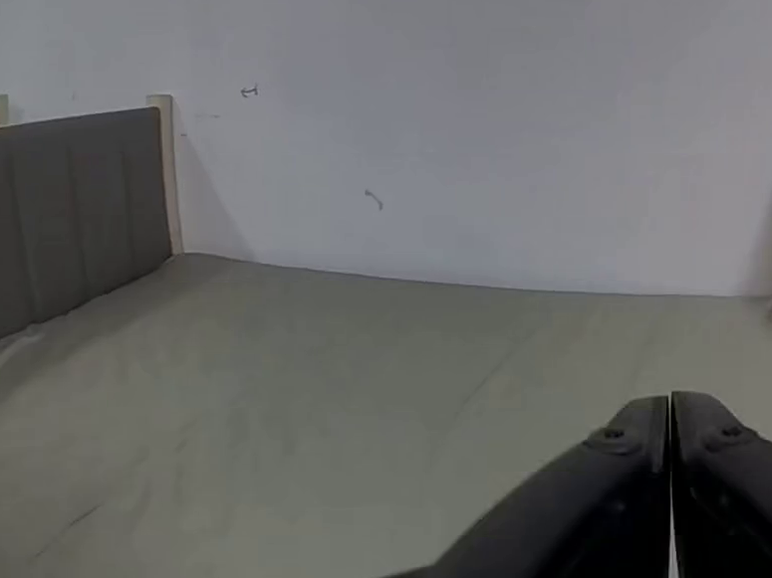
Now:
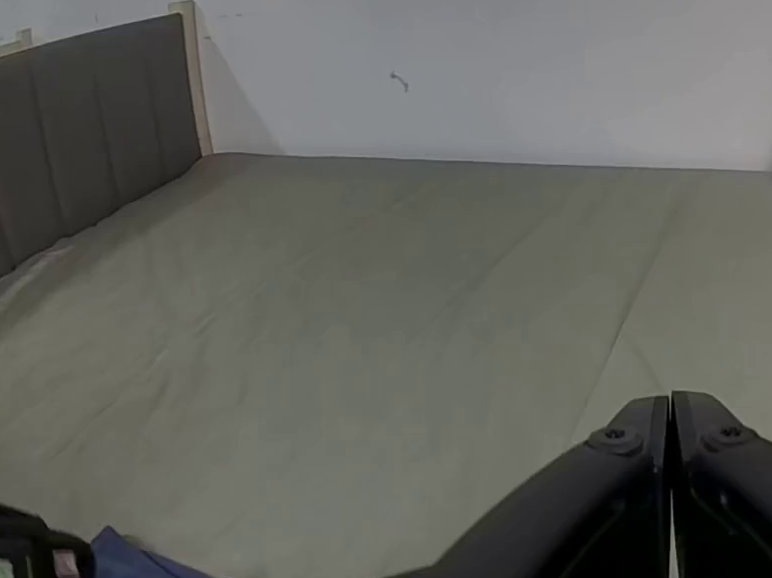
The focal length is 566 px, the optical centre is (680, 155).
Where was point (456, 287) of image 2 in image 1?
[435, 418]
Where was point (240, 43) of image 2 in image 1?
[216, 145]
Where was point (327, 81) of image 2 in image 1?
[301, 192]
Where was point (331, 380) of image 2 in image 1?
[315, 509]
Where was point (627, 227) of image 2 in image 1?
[601, 358]
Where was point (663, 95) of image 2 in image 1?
[635, 222]
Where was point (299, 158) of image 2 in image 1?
[271, 267]
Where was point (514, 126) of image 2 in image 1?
[487, 250]
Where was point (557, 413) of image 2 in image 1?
hidden
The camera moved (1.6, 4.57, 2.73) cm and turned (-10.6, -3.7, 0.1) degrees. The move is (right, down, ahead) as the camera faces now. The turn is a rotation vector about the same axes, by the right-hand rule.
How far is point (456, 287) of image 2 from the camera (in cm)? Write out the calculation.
In image 1: (435, 418)
Lens distortion: too large to triangulate
Estimated depth ~ 69.0 cm
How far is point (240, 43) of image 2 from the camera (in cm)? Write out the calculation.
In image 1: (216, 145)
Lens distortion: too large to triangulate
Estimated depth ~ 106.7 cm
